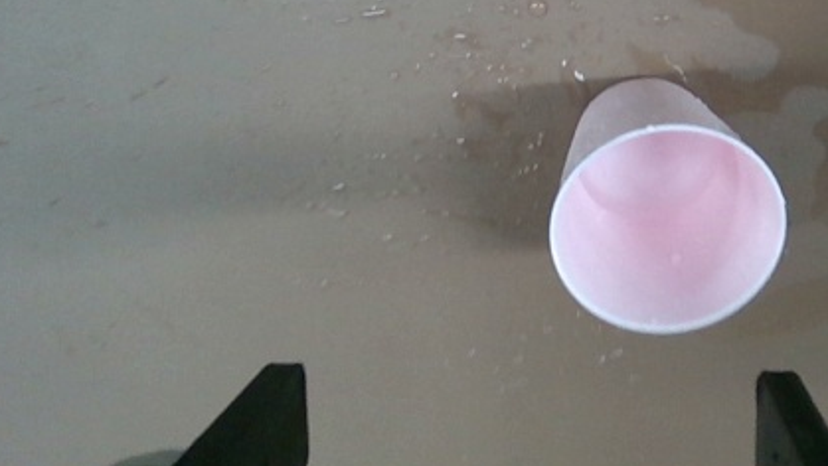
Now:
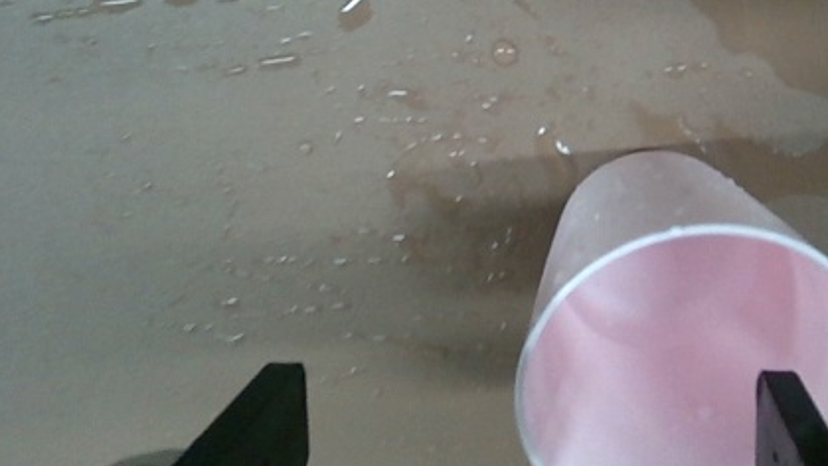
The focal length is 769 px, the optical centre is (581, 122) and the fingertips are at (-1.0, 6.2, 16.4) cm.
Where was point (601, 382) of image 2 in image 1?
[604, 237]
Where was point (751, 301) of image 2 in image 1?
[708, 187]
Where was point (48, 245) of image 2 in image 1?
[210, 146]
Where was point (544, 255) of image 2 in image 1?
[565, 154]
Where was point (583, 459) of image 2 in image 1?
[592, 280]
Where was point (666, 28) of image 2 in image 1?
out of view
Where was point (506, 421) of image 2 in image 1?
[537, 274]
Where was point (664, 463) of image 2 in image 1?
[646, 286]
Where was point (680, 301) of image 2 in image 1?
[658, 185]
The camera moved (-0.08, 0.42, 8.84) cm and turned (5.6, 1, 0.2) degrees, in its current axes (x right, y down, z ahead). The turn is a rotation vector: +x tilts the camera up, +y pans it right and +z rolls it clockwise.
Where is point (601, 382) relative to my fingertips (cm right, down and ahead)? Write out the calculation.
Same point in image 1: (604, 237)
Lens distortion: small
Corrected for the turn = (604, 237) rotated by (-5.6, -1, -0.2) degrees = (591, 315)
Shift in y = 315 - 382 = -67 px
Pixels from centre = 315 - 122 = 193 px
Depth = (focal length · move down - pixels from centre · move ahead) / shift = (769 · 0.42 - 193 · 8.84) / (-67) = (322.98 - 1706.12) / (-67) = -1383.14 / (-67) = 20.6 cm
Right of the camera = (x - centre x) · depth / focal length = (601 - 581) · 20.6 / 769 = 0.5 cm
Down from the camera = (y - centre y) · depth / focal length = (382 - 122) · 20.6 / 769 = 7.0 cm
Offset = (right, down, depth) - fingertips = (0.5, 7.0, 20.6) - (-1.0, 6.2, 16.4) = (1.5, 0.8, 4.2) cm
Between the fingers? no
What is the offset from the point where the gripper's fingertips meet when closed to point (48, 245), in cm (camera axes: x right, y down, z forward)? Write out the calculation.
Same point in image 1: (210, 146)
Lens distortion: small
Corrected for the turn = (210, 146) rotated by (-5.6, -1, -0.2) degrees = (190, 224)
Shift in x = 190 - 48 = 142 px
Pixels from centre = 190 - 581 = -391 px
Depth = (focal length · move right - pixels from centre · move ahead) / shift = (769 · (-0.08) - (-391) · 8.84) / 142 = (-61.52 - (-3456.44)) / 142 = 3394.92 / 142 = 23.9 cm
Right of the camera ≈ -16.8 cm
Down from the camera ≈ 3.9 cm
Offset = (right, down, depth) - fingertips = (-16.8, 3.9, 23.9) - (-1.0, 6.2, 16.4) = (-15.8, -2.3, 7.5) cm
Between the fingers? no
